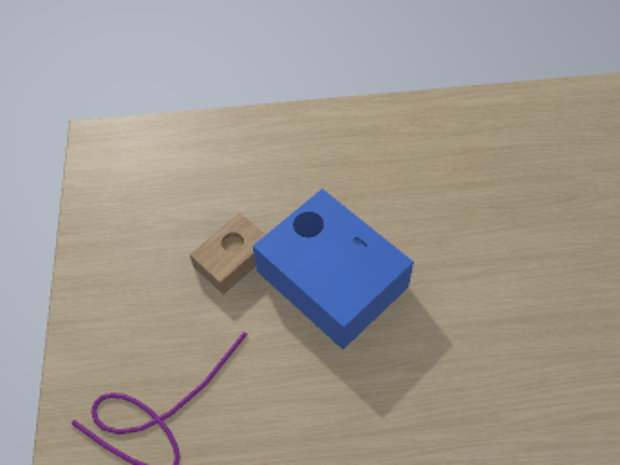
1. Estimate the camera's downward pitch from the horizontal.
58 deg.
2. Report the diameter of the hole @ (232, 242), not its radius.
21 millimetres.
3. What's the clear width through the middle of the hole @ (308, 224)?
28 millimetres.
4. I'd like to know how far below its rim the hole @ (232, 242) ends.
7 millimetres.
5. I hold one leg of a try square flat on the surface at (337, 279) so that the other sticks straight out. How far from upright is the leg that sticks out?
0 deg.
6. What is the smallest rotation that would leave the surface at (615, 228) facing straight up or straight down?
0 deg.
